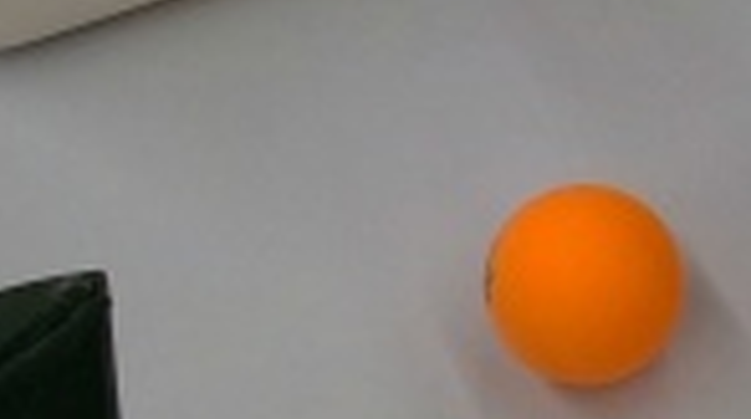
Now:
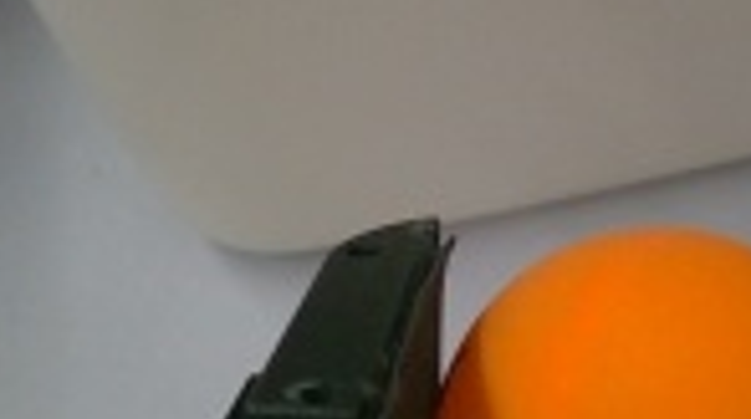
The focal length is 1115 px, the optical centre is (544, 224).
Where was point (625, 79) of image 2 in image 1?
out of view
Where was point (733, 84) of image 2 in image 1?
out of view
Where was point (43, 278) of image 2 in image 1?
out of view
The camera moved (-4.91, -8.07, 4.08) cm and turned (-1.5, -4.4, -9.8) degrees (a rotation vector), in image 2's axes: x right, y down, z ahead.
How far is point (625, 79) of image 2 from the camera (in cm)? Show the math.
In image 1: out of view, so can't triangulate
Depth ≈ 22.2 cm
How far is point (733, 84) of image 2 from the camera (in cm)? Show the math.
In image 1: out of view, so can't triangulate
Depth ≈ 23.4 cm
